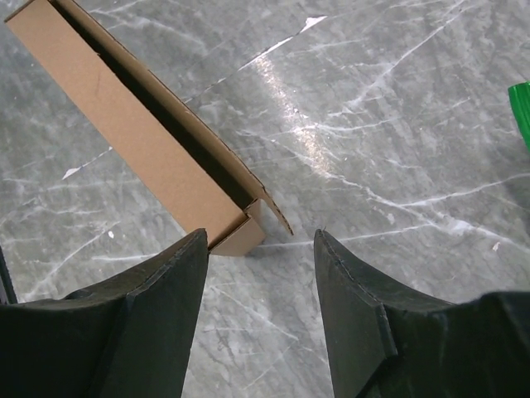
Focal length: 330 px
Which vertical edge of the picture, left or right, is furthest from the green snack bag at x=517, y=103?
left
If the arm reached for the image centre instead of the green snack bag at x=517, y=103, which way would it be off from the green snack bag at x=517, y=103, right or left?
left
